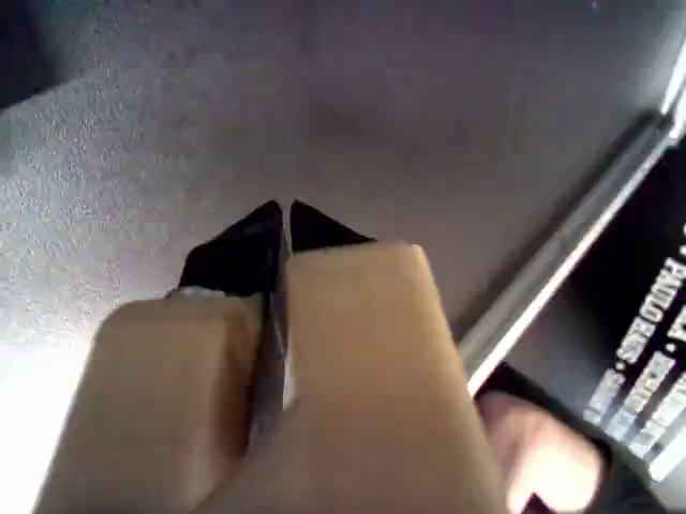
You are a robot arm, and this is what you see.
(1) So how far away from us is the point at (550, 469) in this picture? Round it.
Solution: 70 cm
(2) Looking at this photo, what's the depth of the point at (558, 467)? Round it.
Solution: 70 cm
